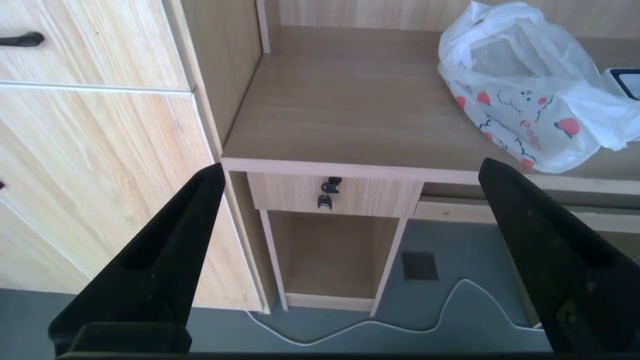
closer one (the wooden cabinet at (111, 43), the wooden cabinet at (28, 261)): The wooden cabinet at (111, 43)
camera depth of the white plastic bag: 473mm
